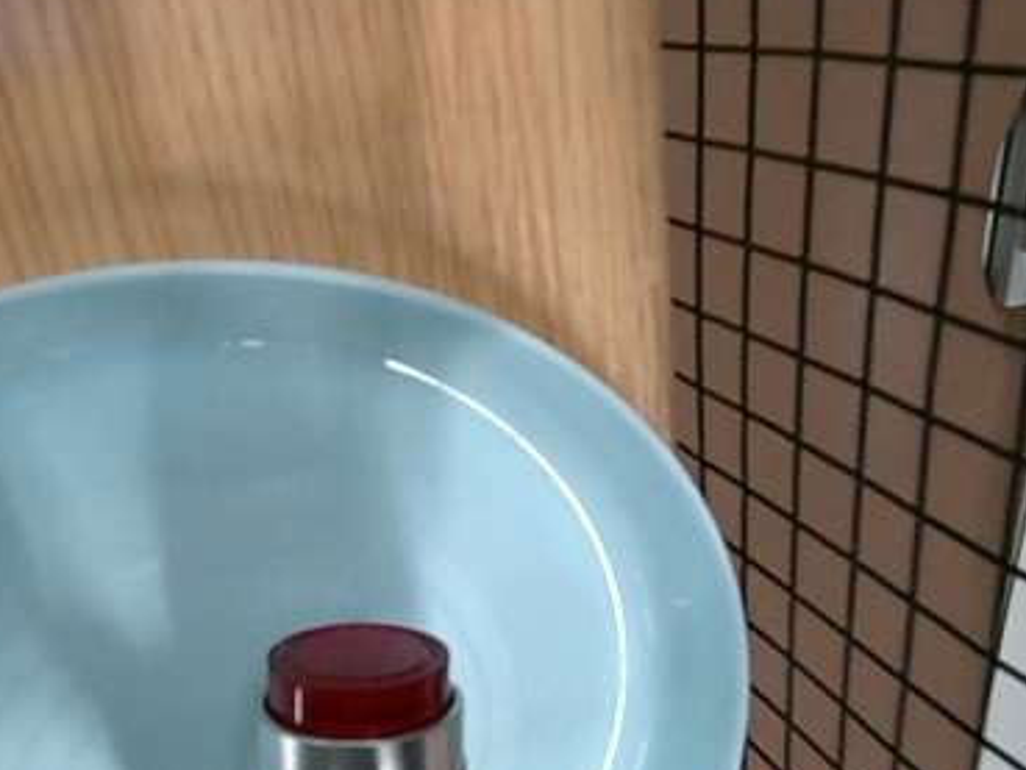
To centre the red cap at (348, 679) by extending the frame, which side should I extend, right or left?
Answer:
Left.
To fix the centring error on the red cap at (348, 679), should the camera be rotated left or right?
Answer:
Left.
